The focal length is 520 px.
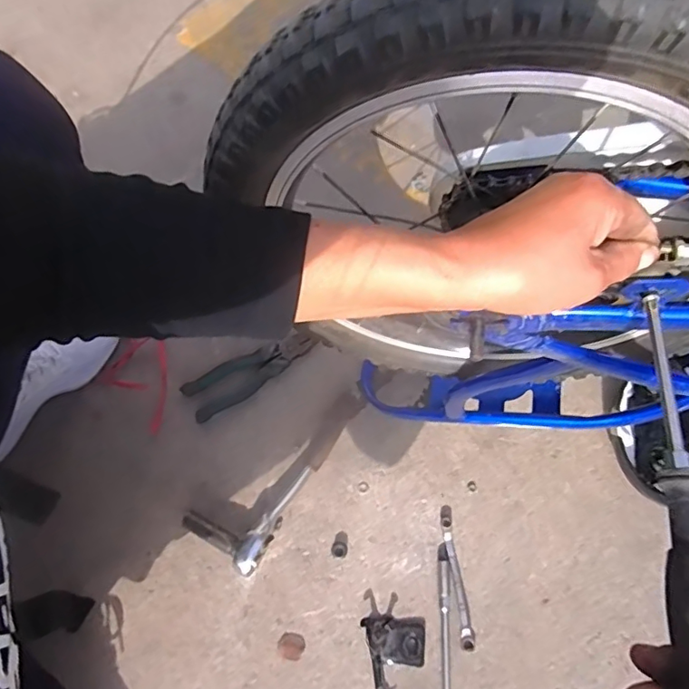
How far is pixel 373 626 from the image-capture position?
1.893 feet

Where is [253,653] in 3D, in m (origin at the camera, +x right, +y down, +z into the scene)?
(-0.101, 0.344, 0.579)

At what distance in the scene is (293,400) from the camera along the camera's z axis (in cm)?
67.3

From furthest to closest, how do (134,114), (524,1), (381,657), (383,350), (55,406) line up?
(134,114), (55,406), (381,657), (383,350), (524,1)

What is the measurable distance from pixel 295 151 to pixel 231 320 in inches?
4.10

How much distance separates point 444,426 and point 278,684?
0.347m

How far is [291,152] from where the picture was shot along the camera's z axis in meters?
0.300

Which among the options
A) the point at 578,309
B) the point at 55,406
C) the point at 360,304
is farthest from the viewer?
the point at 55,406

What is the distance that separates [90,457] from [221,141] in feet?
1.605

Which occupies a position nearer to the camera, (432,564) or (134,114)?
(432,564)

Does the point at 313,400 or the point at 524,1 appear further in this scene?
the point at 313,400

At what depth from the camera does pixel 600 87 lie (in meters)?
0.233

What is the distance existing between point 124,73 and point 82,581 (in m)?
0.774

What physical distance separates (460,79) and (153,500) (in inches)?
22.61

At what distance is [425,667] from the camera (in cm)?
57.2

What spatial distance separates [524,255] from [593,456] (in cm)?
49.2

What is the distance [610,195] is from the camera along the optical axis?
25.8 centimetres

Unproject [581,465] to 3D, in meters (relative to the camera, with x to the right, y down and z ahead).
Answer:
(0.296, 0.151, 0.650)

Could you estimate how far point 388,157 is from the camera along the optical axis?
2.676ft

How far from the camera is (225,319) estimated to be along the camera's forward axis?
285 millimetres

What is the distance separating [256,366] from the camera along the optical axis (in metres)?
0.679

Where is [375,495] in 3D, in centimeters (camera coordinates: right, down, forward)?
(3.8, 18.6, 63.9)

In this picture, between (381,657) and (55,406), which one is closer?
(381,657)
